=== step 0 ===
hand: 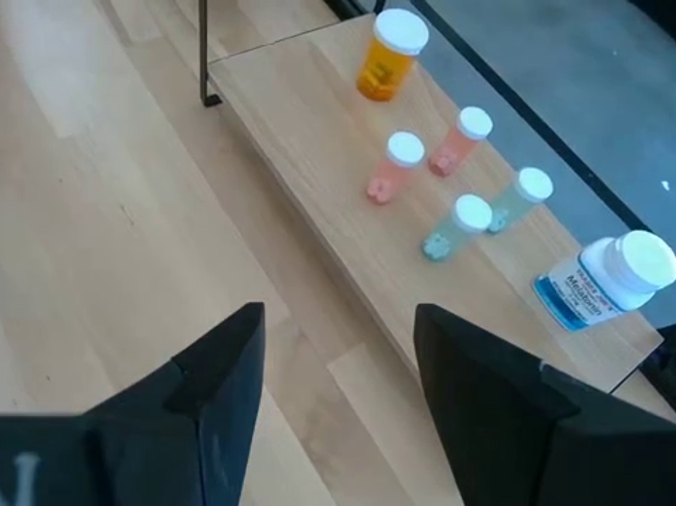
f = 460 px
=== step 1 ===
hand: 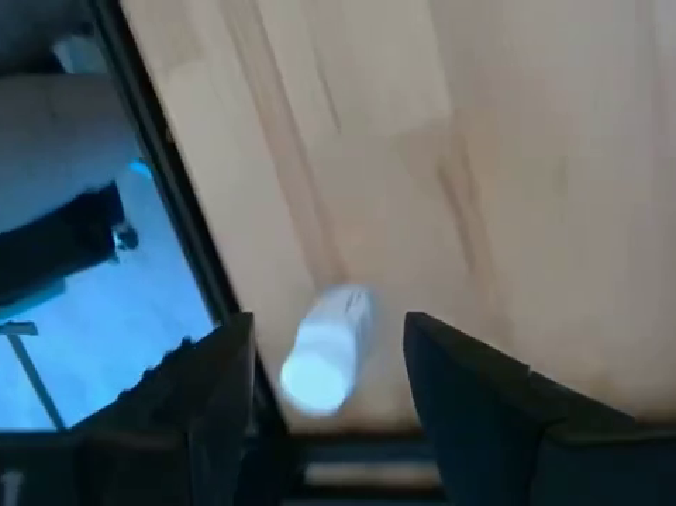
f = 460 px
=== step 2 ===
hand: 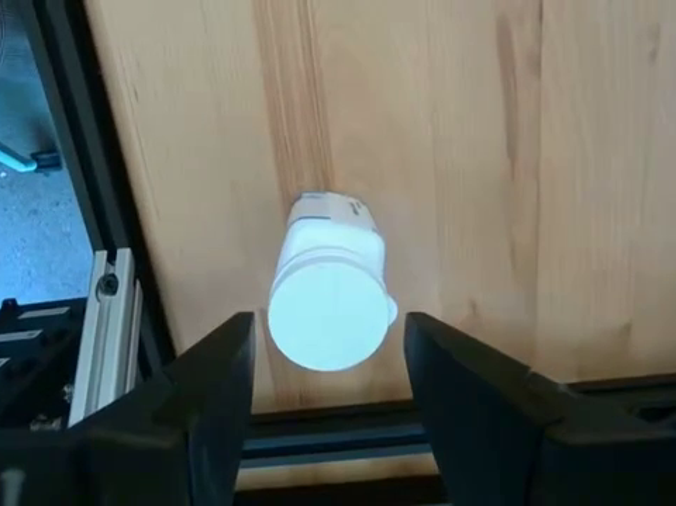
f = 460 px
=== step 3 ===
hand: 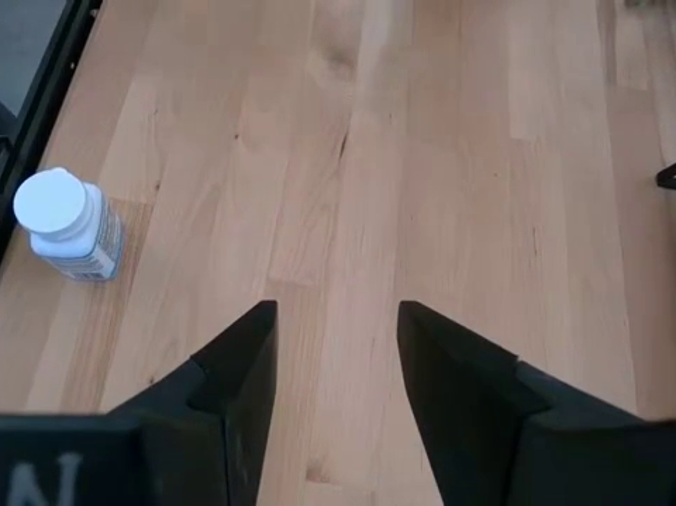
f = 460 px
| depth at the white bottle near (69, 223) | 9.6 inches. |
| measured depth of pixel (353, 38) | 16.9 inches. |
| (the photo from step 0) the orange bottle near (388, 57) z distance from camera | 14.9 inches. |
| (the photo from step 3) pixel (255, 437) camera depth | 3.2 inches. |
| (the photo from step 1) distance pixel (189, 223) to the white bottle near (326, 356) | 6.3 inches. |
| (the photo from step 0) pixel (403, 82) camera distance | 17.4 inches. |
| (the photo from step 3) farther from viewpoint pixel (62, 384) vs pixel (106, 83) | Pixel (106, 83). |
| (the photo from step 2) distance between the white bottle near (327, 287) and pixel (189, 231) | 4.6 inches. |
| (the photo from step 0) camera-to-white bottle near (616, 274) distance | 12.2 inches. |
